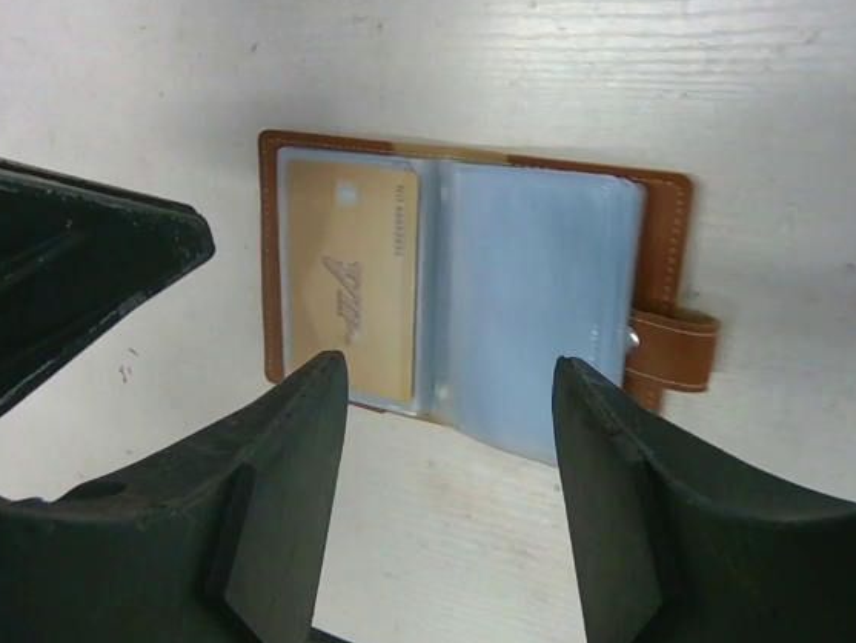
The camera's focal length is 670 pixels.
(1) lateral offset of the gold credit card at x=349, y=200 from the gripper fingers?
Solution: Left: 1.4 in
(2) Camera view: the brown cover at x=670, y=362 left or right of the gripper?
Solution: Right
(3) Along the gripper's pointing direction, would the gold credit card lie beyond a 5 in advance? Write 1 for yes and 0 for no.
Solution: 0
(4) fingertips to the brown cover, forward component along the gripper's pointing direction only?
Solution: 1.2 in
